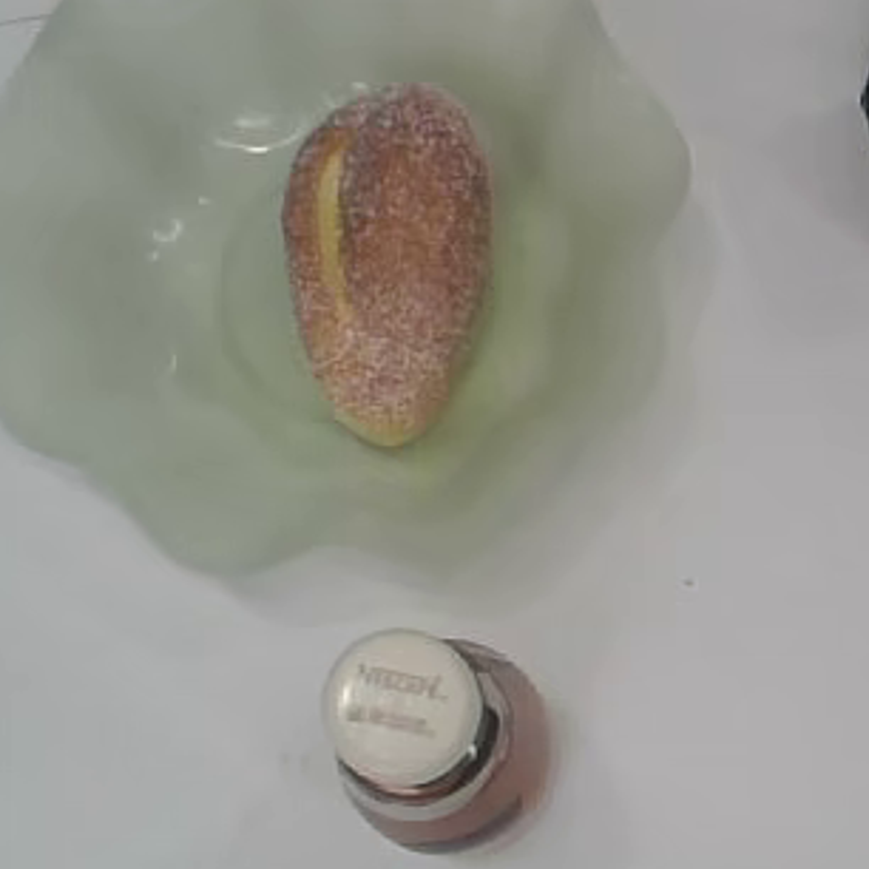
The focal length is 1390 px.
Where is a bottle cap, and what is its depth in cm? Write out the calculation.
Location: (399, 700)
Edge pixels: (375, 637), (433, 782)
Apparent size = √((433 - 375)² + (782 - 637)²) = 156 px
True size ≈ 3.2 cm
Depth = focal length × true size / apparent size = 1390 × 3.2 / 156 = 28.5 cm
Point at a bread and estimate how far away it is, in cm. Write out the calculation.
Location: (387, 203)
Edge pixels: (386, 89), (386, 444)
Apparent size = 444 - 89 = 355 px
True size ≈ 10.9 cm
Depth = focal length × true size / apparent size = 1390 × 10.9 / 355 = 42.7 cm
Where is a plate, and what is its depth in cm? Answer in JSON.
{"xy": [129, 160], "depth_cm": 45.9}
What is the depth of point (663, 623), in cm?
46.1
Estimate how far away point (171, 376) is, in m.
0.46
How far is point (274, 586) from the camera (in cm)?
46.0
